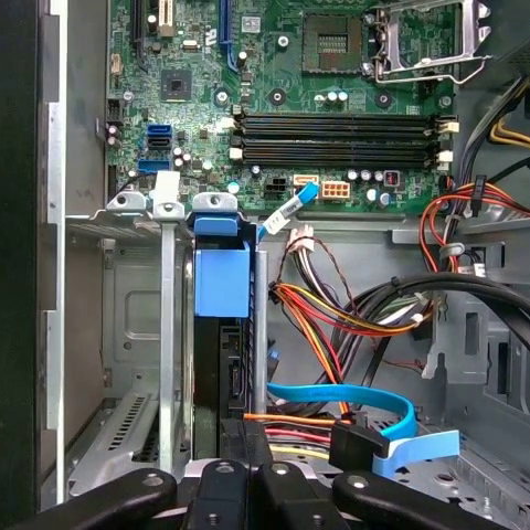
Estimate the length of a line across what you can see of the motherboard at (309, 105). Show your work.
Real size ≈ 24.2 cm
Edge pixels: (108, 103), (452, 107)
Size in pixels = √((452 - 108)² + (107 - 103)²) = 344 px
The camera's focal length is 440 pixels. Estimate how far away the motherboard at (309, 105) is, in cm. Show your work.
Distance = focal length · real size / size in pixels = 440 · 24.2 / 344 = 31.0 cm
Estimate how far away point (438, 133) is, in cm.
29.4
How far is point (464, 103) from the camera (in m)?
0.316
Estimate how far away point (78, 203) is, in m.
0.261
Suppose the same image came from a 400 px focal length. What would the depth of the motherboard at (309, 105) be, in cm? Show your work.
Distance = focal length · real size / size in pixels = 400 · 24.2 / 344 = 28.1 cm
